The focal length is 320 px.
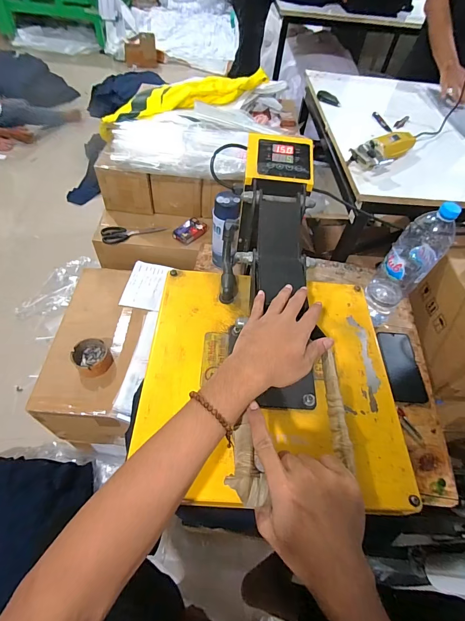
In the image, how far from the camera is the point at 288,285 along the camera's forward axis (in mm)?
474

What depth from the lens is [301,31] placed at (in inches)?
86.71

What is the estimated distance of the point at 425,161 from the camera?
2.864ft

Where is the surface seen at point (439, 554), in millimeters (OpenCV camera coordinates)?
(556, 655, 867)

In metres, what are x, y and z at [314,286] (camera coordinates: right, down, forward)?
(0.157, -0.046, 0.619)

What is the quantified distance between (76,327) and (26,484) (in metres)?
0.54

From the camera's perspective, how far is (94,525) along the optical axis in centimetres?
26.6

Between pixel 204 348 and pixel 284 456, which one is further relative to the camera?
pixel 204 348

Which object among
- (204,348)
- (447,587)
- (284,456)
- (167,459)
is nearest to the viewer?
(167,459)

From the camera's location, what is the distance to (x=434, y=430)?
2.118ft

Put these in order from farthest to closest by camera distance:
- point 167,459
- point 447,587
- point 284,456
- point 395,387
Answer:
point 447,587 → point 395,387 → point 284,456 → point 167,459

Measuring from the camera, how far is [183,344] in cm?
52.4

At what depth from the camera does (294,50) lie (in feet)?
6.89

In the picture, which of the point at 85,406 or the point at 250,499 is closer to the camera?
the point at 250,499

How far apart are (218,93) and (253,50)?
128.8 centimetres

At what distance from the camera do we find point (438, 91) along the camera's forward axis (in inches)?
44.29

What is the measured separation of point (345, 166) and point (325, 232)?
70.8cm

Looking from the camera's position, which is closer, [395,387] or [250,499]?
[250,499]

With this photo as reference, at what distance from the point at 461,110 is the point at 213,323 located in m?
1.14

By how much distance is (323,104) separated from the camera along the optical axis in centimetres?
103.3

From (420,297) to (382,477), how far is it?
63.6cm

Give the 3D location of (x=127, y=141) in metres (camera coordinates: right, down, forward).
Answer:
(-0.283, -0.455, 0.872)

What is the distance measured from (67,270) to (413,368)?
1.44 m
